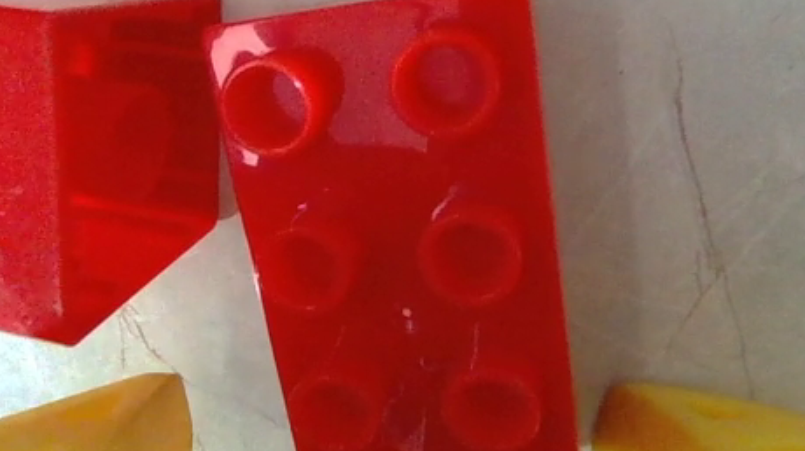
Operator: If the red sloped brick near 35,173 were pushed directly toward the centre of the photo, which way would it move in the image, right or left?
Robot: right
Operator: If I want a cropped picture showing the red two-by-four brick near 403,254 without the red sloped brick near 35,173, should I cut from the left or right side?
Robot: left
